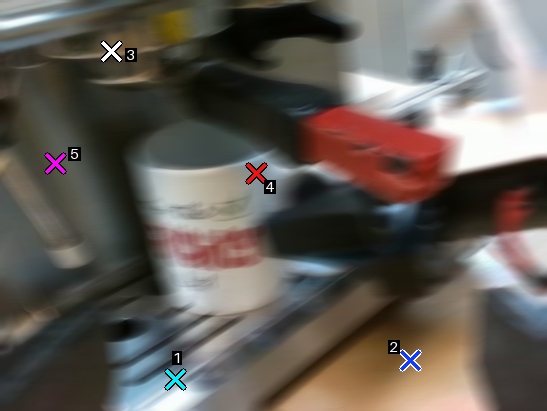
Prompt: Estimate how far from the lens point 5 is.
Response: About 11.8 inches.

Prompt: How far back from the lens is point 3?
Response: About 8.2 inches.

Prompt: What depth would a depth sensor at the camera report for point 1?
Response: About 10.5 inches.

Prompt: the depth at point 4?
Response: About 10.8 inches.

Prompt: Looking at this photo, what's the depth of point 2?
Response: About 13.1 inches.

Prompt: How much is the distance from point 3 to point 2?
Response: About 9.9 inches.

